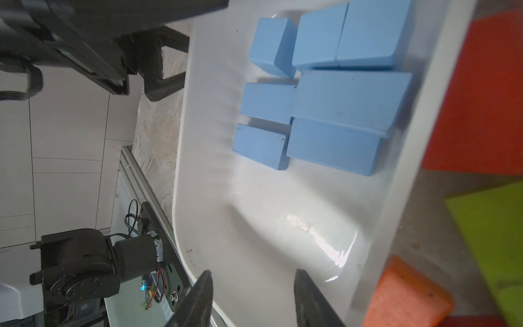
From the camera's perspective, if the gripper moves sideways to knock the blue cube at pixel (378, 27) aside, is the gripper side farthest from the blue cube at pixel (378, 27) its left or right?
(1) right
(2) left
(2) left
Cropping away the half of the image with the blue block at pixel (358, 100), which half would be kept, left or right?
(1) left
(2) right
(1) left
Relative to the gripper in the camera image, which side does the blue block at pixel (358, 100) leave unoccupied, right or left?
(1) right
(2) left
(2) left
